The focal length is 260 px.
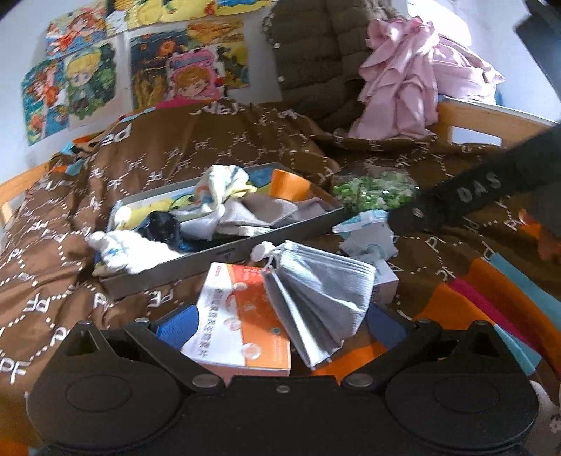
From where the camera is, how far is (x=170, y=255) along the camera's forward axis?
0.312 meters

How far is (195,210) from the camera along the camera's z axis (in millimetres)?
364

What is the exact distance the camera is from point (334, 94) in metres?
0.738

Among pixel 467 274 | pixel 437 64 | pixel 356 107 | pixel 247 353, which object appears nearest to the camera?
pixel 247 353

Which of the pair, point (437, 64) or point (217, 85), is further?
point (217, 85)

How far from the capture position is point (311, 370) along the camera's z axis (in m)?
0.192

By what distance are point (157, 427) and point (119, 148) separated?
28.22 inches

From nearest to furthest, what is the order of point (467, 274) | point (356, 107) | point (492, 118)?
point (467, 274) < point (492, 118) < point (356, 107)

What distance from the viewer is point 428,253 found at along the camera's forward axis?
302 mm

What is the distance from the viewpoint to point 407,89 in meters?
0.498

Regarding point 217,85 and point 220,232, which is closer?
point 220,232

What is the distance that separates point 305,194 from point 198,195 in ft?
0.559

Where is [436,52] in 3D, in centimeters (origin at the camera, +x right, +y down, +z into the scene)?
(41.7, -51.7, 48.5)

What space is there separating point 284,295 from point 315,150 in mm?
396

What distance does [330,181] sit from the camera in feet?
1.469

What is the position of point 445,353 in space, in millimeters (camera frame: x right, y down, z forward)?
(61, 42, 79)

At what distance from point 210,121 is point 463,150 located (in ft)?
2.031

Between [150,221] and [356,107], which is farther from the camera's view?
[356,107]

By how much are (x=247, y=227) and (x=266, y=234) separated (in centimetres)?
2.6

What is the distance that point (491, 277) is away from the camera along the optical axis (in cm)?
22.6

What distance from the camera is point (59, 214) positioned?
0.398m

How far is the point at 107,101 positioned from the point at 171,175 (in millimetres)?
738

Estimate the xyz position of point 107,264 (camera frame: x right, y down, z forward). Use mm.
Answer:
(-209, 27, 259)
